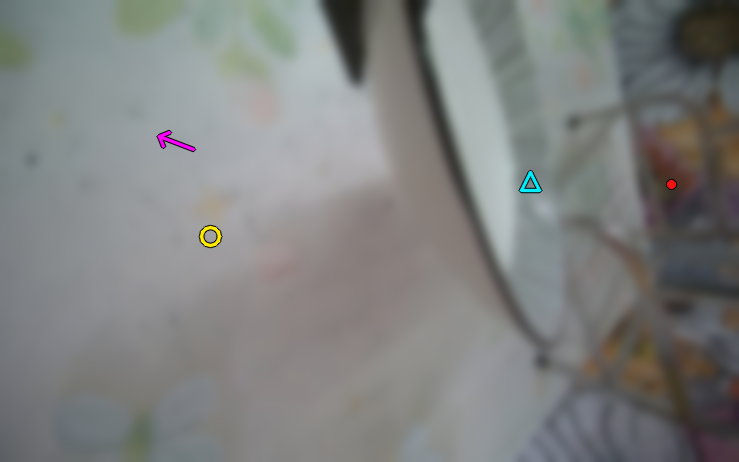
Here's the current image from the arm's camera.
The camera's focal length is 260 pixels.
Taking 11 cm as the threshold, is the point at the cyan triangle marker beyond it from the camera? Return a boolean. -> true
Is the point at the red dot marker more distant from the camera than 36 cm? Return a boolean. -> true
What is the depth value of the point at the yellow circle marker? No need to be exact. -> 20 cm
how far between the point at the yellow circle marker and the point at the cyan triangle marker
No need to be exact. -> 25 cm
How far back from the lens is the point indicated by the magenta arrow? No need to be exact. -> 19 cm
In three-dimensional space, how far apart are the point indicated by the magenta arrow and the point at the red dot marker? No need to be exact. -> 98 cm
